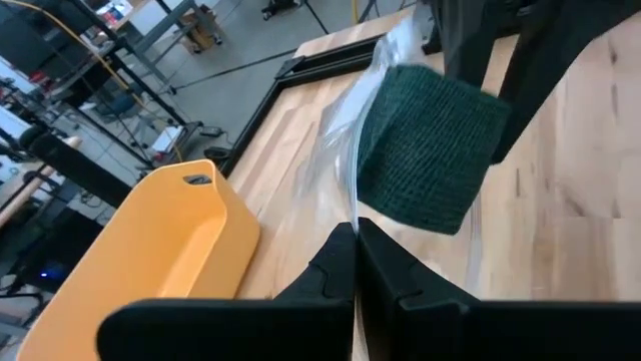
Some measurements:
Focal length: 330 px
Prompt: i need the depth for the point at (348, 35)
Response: 0.702 m, roughly.

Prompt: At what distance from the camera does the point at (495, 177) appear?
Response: Approximately 0.332 m.

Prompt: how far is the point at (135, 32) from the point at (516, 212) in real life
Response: Roughly 4.441 m.

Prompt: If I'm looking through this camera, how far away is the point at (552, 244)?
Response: Roughly 0.269 m.

